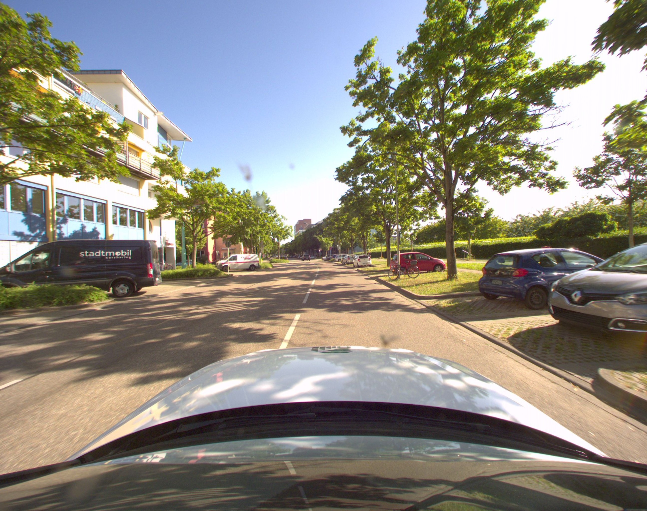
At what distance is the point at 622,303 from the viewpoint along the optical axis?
3.53 metres

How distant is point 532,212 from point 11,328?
50299mm

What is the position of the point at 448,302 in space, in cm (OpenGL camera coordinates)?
(357, -142, -720)

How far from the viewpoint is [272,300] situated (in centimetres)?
839

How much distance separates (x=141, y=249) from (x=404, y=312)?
11.2 meters

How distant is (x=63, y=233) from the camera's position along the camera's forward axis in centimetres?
1627

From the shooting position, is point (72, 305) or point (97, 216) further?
point (97, 216)

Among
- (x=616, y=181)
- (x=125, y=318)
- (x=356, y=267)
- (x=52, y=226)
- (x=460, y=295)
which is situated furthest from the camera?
(x=356, y=267)

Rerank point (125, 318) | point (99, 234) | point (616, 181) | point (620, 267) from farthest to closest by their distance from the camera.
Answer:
point (99, 234)
point (616, 181)
point (125, 318)
point (620, 267)

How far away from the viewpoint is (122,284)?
10.3 meters

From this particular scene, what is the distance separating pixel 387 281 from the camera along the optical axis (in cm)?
1252

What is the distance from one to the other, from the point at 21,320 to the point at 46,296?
6.52ft

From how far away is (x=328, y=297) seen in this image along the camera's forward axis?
8.72 metres

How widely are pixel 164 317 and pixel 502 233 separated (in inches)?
2049

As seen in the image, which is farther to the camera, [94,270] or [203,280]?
[203,280]

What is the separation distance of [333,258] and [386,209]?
33030 mm

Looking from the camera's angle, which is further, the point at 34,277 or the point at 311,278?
the point at 311,278

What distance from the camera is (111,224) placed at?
64.5ft

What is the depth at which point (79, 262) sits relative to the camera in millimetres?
9681

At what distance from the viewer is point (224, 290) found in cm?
1173

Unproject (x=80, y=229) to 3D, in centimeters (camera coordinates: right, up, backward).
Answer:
(-1777, 174, -1741)

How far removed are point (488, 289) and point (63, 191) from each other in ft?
81.2

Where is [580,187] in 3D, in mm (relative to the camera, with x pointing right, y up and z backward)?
(13340, 3505, -12805)
